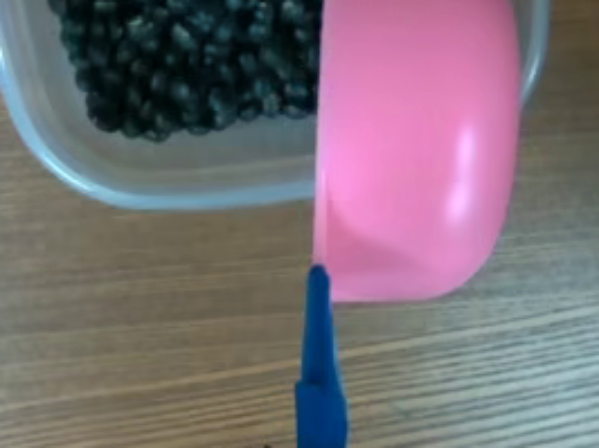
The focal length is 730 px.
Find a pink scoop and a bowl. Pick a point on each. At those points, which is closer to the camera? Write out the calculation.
Pink scoop: pixel (419, 32), depth ≈ 14.7 cm
Bowl: pixel (120, 178), depth ≈ 21.5 cm
Comparison: 14.7 < 21.5
Answer: pink scoop
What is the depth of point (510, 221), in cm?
32.6
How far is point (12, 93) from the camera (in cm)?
20.1
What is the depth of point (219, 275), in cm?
30.9
